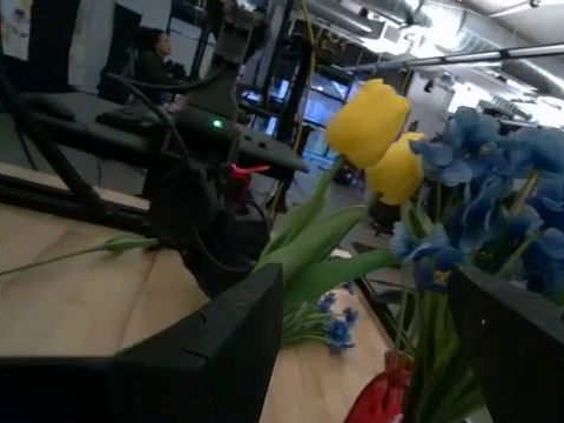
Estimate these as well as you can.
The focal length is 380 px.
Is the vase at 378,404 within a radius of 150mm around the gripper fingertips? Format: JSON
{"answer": false}

